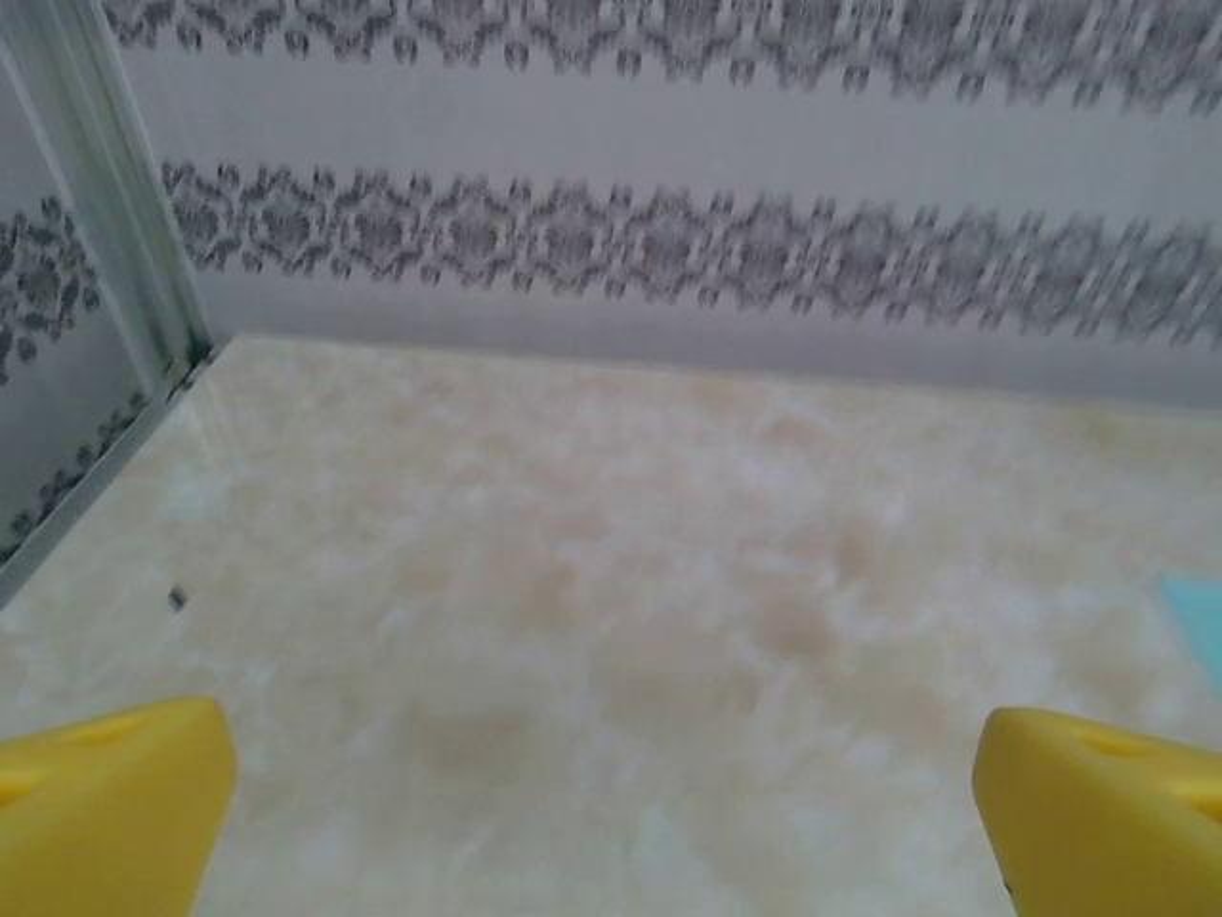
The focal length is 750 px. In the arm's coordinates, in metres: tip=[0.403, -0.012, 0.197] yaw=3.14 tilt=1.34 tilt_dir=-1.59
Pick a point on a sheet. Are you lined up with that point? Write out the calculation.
Sheet: pixel (1203, 621)
Where the gripper would land if lowered vertically: below the image
Error right in the image: about 0.300 m
Error up in the image: about 0.174 m
Image right, in the arm's axes = (cos(yaw), sin(yaw)) = (cos(3.14), sin(3.14)) = (-1.000, 0.002)
Image up, in the arm's axes = (-sin(yaw), cos(yaw)) = (-0.002, -1.000)
Move = error right * image right + error up * image up = 0.300 * (-1.000, 0.002) + 0.174 * (-0.002, -1.000) = (-0.300, -0.173) m
Goal = tip + move = (0.403, -0.012) + (-0.300, -0.173) = (0.103, -0.185) m
Length of the move = sqrt((-0.300)^2 + (-0.173)^2) = 0.346 m
Lined up (within 0.02 m)? 0.346 >= 0.02, so no
